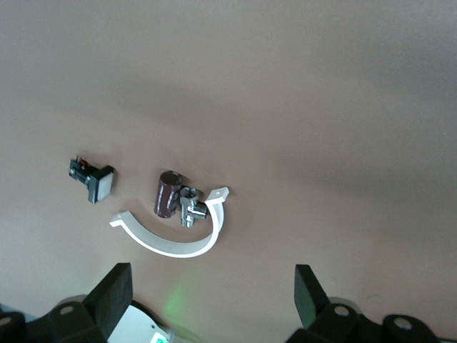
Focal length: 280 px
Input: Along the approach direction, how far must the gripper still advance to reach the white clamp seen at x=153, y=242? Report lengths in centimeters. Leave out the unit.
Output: 26.0
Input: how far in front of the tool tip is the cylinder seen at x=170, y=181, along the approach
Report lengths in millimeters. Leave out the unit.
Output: 188
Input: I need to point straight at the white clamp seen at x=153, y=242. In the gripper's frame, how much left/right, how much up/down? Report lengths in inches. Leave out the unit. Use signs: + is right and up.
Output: -4.4, -2.6
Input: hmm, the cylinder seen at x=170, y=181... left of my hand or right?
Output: left
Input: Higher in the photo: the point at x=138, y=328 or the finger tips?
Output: the finger tips
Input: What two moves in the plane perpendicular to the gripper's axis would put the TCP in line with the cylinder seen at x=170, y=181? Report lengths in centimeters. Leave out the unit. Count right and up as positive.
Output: -6.6, 3.7
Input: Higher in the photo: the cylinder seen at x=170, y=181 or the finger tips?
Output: the cylinder seen at x=170, y=181
